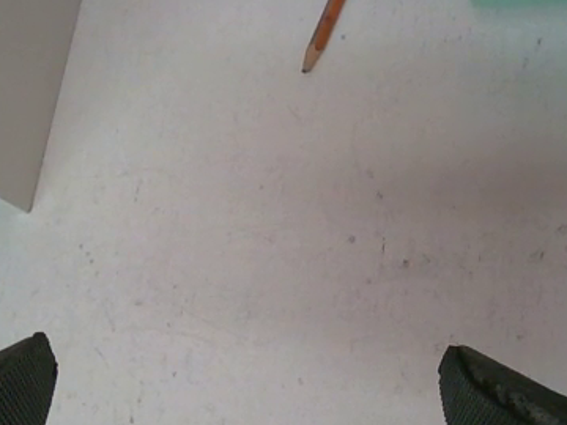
(1) How far do you reckon the surface at (x=304, y=88) is from the surface at (x=0, y=200)? In inches, please.
Solution: 6.4 inches.
(2) Which of the surface at (x=140, y=82) or the surface at (x=370, y=293) is the shorter distance from the camera?
Solution: The surface at (x=370, y=293).
(3) In this image, which is closer: the surface at (x=0, y=200) or the surface at (x=403, y=343)?
Solution: The surface at (x=403, y=343).
(4) Estimate depth: the surface at (x=411, y=134). In inches, please.
Solution: 11.0 inches.
(5) Could you work out the distance between the surface at (x=370, y=293) and the surface at (x=403, y=343)? In inches, please.
Solution: 1.0 inches.
